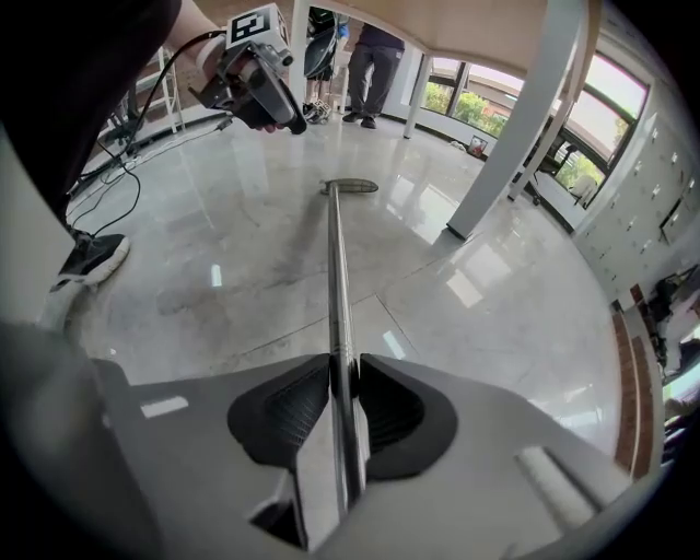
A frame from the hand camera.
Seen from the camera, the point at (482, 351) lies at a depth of 17.3 centimetres.
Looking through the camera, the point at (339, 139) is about 65.2 centimetres away.
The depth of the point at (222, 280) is 18.2 centimetres.
